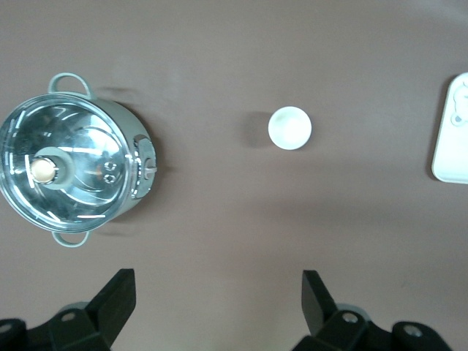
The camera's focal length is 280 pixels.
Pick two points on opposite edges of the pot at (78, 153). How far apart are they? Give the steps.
Actual size ~ 26.2 cm
Opposite edges: (13, 207), (129, 112)
Size in the image = sqrt((129 - 13)**2 + (207 - 112)**2) = 150 px
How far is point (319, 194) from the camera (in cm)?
62.0
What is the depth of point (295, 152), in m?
0.606
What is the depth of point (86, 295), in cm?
67.3
